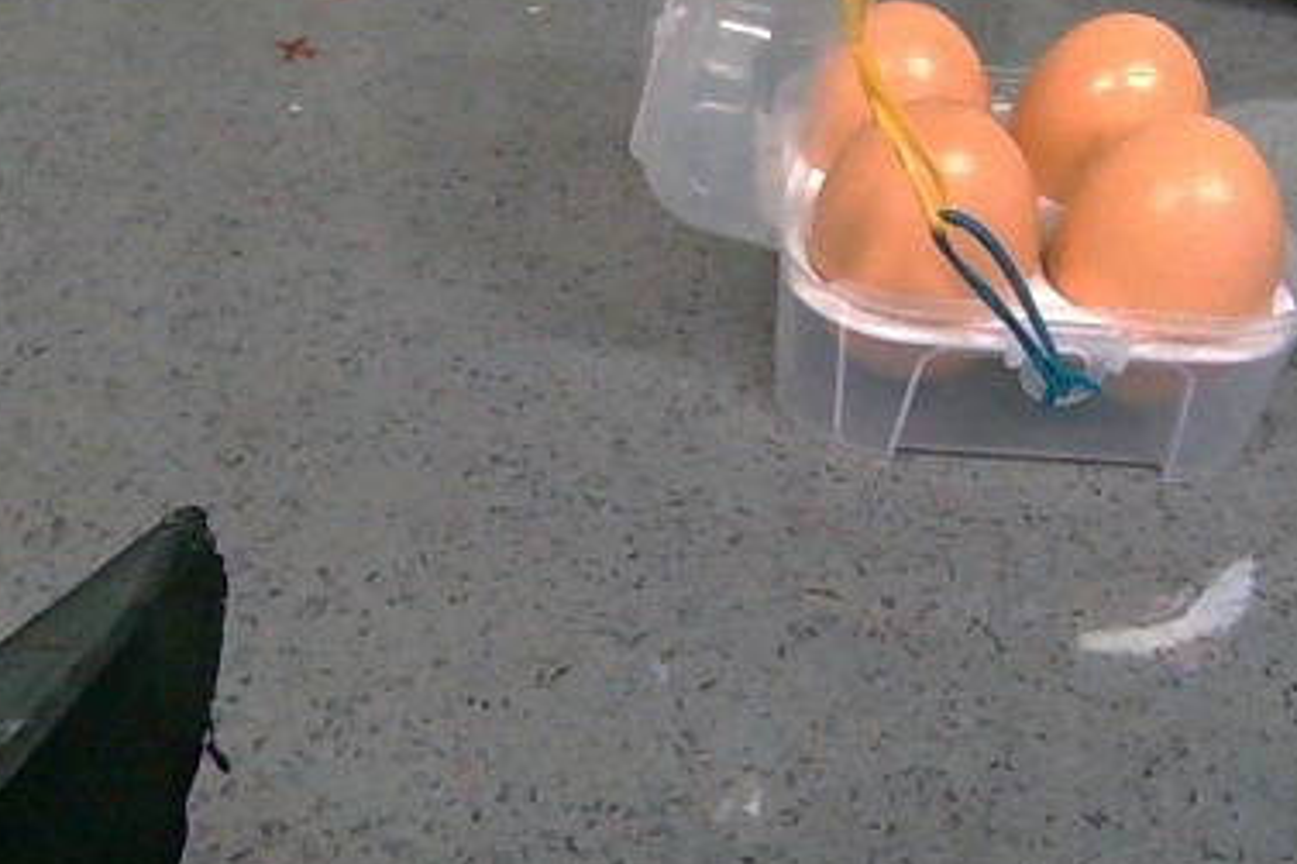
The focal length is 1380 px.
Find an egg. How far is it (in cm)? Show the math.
Location: (1178, 218)
Opposite edges: (1064, 215), (1281, 215)
Apparent size = 1281 - 1064 = 217 px
True size ~ 3.8 cm
Depth = focal length * true size / apparent size = 1380 * 3.8 / 217 = 24.2 cm
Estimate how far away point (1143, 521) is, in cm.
25.2
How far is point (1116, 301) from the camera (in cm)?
24.9
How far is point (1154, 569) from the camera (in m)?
0.241
